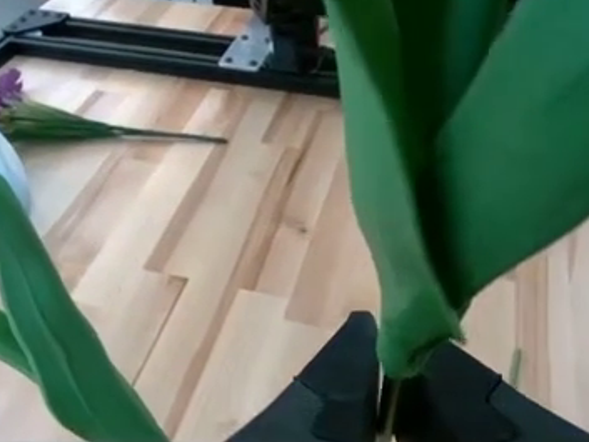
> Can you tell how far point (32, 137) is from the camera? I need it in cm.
Estimated at 58.6 cm.
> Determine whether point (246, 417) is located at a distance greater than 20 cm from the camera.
Yes.
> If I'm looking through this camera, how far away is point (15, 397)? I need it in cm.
39.1 cm, roughly.
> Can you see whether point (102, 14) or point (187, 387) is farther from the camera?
That's point (102, 14).
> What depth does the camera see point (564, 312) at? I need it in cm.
Close to 41.4 cm.
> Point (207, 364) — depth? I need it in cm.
I'd say 40.0 cm.
